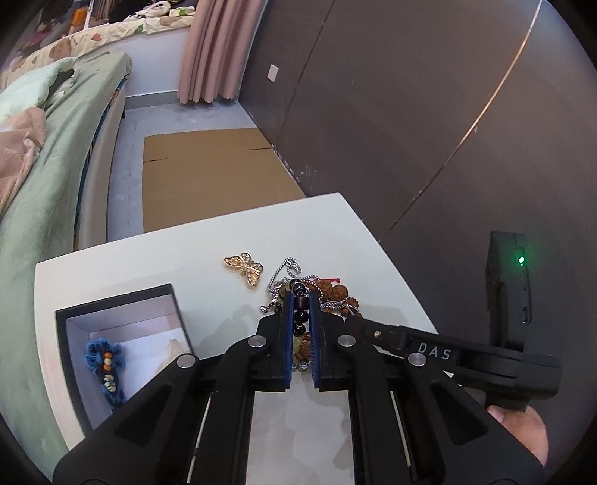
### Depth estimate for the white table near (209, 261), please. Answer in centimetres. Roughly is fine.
22 centimetres or so.

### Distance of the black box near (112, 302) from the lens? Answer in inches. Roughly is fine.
Its depth is about 5 inches.

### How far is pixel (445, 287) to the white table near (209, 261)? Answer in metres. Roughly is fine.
Straight line: 0.64 metres.

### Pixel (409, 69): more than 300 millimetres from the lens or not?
yes

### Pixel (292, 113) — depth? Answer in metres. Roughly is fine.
I'd say 0.98 metres.

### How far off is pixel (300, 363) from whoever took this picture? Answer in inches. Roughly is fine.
That's 7 inches.

